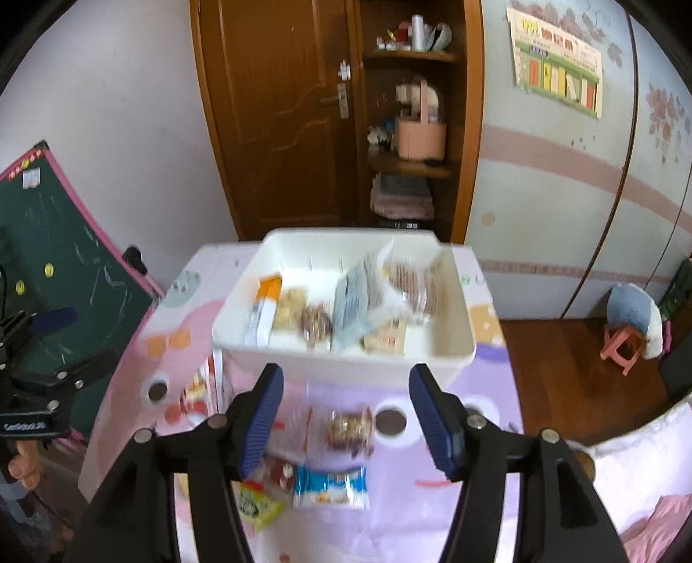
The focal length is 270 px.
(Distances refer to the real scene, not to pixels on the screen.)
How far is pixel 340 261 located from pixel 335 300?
0.08 m

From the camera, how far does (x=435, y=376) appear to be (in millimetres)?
277

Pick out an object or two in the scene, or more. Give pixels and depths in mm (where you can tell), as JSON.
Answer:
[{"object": "blue cushion", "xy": [630, 321]}, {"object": "white bin", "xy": [345, 365], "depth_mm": 279}, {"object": "green pack", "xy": [257, 508], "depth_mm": 197}]

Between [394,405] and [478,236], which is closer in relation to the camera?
[394,405]

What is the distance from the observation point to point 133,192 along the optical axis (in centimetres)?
81.1

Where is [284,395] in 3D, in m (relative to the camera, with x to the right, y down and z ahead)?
(-0.081, 0.148, 0.323)

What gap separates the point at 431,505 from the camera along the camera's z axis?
202mm

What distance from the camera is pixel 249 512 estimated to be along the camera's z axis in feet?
0.63

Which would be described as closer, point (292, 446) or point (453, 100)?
point (292, 446)

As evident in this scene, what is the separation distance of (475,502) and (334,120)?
4.905 ft

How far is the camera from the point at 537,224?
2.713ft

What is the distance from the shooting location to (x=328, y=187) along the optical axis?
4.920ft

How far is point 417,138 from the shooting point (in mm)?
840

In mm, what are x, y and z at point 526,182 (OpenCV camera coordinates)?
(623, -353, 735)

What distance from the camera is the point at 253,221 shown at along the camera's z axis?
169.8 centimetres

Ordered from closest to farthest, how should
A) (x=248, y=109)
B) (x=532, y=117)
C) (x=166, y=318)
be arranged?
(x=166, y=318)
(x=532, y=117)
(x=248, y=109)

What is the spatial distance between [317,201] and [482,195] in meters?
1.00

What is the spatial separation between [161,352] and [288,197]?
133.9cm
